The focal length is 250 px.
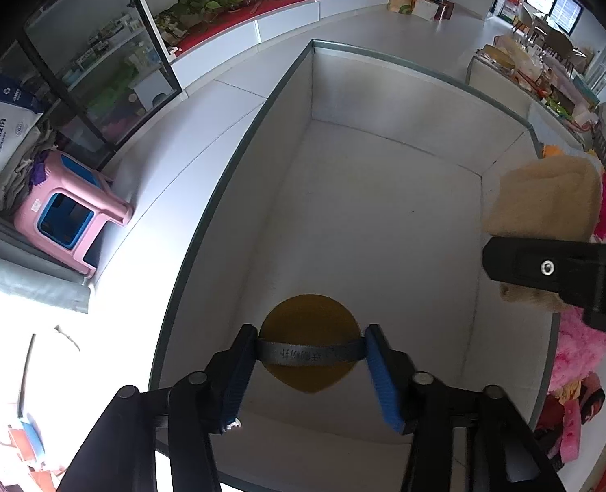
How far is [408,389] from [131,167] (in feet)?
4.207

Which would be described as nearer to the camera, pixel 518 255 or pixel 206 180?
pixel 518 255

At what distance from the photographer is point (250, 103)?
1000 mm

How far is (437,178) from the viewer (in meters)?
0.212

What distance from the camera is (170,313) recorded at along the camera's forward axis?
0.292ft

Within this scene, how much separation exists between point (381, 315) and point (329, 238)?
0.230 feet

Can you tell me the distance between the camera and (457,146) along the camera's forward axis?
7.66 inches

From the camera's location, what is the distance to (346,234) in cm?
19.5

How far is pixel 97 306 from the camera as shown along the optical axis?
74.3cm

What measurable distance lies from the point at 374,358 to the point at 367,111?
8.04 inches

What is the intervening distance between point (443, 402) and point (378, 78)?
8.37 inches

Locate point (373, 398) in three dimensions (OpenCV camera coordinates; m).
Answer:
(0.051, 0.111, 0.154)

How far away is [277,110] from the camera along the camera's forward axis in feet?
0.439

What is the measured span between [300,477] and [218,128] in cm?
113.9

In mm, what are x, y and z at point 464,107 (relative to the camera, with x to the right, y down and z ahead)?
(131, -118, 152)

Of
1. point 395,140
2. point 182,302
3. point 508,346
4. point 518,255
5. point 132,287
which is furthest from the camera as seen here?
point 132,287

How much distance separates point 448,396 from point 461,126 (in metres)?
0.213

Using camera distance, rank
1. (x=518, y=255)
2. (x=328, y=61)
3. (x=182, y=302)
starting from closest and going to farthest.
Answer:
(x=518, y=255) < (x=182, y=302) < (x=328, y=61)

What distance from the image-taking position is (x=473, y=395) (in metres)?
0.059

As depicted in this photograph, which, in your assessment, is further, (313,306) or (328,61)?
(328,61)

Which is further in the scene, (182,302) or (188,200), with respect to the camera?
(188,200)

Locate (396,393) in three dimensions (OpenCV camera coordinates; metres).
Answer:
(0.029, 0.046, 0.065)

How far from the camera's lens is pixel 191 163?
2.981 feet
